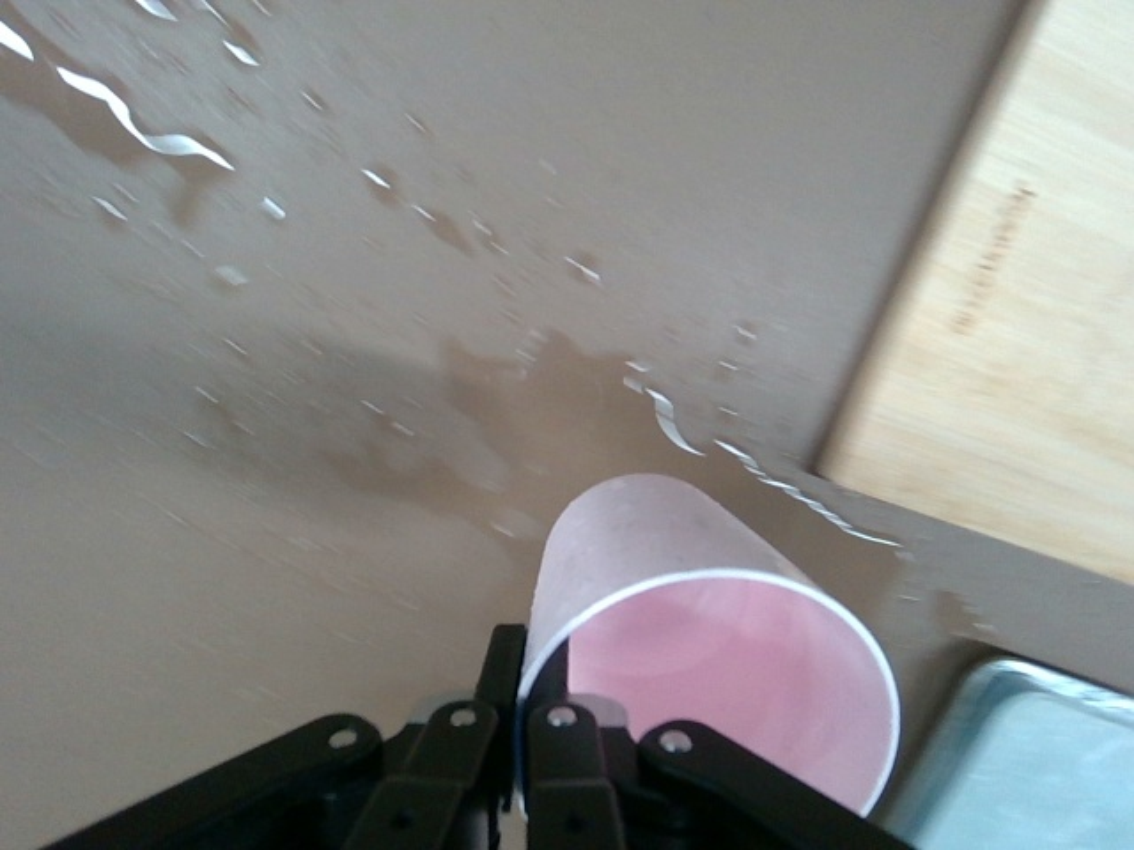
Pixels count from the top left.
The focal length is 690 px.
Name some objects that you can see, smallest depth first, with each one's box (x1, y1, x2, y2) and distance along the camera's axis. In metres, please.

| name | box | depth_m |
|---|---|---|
| wooden cutting board | [820, 0, 1134, 581] | 0.323 |
| metal tray | [886, 657, 1134, 850] | 0.349 |

